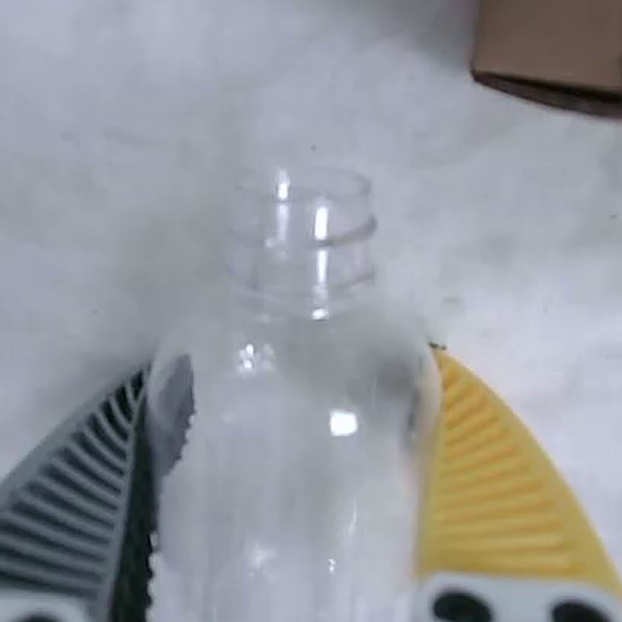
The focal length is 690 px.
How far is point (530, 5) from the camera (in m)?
0.083
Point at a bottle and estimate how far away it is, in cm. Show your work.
Position in the image: (292, 393)
Edges: (148, 400), (438, 400)
Size in pixels = 438 - 148 = 290 px
True size ≈ 5.7 cm
Depth = focal length · true size / size in pixels = 690 · 5.7 / 290 = 13.6 cm
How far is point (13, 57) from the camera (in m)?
0.111
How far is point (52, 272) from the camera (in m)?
0.121
